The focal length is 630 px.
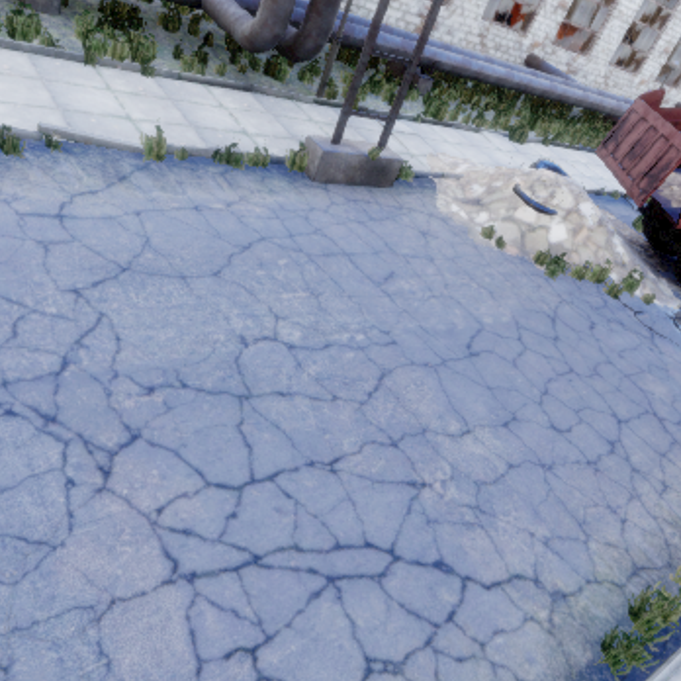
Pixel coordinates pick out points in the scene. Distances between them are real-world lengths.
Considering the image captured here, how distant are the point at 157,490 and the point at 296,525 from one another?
44.6 inches

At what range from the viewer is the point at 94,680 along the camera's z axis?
13.0 ft

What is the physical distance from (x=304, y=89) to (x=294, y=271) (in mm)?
7929

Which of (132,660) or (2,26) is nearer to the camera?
(132,660)

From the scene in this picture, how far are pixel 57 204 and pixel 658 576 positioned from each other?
7792mm

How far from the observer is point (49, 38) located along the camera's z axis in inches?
438

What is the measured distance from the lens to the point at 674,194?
12564 mm

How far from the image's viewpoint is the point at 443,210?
11.6 metres

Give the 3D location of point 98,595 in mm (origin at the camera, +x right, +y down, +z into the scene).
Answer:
(-1567, 1687, 4344)

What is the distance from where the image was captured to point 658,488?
284 inches

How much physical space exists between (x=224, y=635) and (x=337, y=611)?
2.81ft

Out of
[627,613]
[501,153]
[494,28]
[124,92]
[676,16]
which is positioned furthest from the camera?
[676,16]

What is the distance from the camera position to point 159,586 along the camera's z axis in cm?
451

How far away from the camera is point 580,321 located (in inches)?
395

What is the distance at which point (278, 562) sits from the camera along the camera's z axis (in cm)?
493

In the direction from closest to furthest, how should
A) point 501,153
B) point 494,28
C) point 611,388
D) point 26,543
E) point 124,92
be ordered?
1. point 26,543
2. point 611,388
3. point 124,92
4. point 501,153
5. point 494,28

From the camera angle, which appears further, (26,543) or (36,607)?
(26,543)

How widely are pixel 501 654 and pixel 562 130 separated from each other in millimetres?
18027

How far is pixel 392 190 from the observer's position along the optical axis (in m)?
11.6

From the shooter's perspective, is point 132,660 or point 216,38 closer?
point 132,660

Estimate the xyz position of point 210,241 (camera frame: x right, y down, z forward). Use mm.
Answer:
(-1605, -1257, 8158)

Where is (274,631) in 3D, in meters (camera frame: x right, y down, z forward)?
(-0.44, 2.05, 4.50)

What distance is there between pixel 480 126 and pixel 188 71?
843cm
